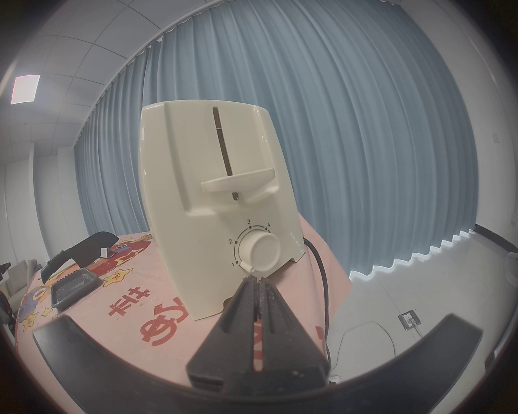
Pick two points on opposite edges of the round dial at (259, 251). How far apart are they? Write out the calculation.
Physical span ≈ 3.0 cm
Endpoints: (238, 251), (280, 251)
Apparent span = 280 - 238 = 42 px
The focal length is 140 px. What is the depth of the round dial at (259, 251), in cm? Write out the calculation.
Distance from the camera = focal length * physical span / apparent span = 140 * 3.0 / 42 = 10.0 cm
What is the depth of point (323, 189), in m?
0.833
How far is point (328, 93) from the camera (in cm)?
66.5
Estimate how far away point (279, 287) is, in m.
0.105
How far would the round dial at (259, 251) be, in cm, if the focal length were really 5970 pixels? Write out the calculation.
Distance from the camera = focal length * physical span / apparent span = 5970 * 3.0 / 42 = 426.4 cm
